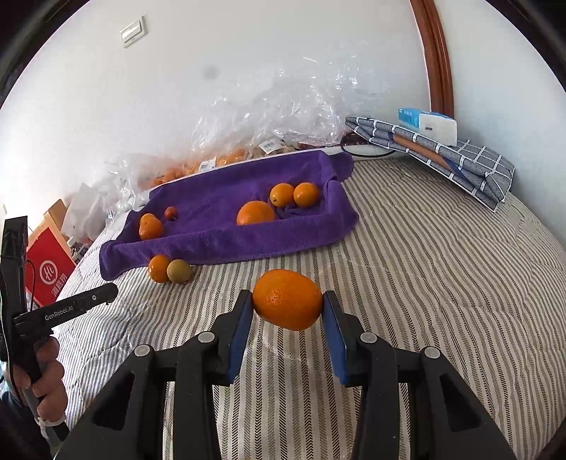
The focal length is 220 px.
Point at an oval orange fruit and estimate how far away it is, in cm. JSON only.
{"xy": [282, 194], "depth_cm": 27.0}
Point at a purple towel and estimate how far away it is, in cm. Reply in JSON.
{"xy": [205, 235], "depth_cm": 21.8}
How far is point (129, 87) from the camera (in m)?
0.39
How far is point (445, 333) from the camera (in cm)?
12.0
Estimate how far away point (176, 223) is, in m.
0.32
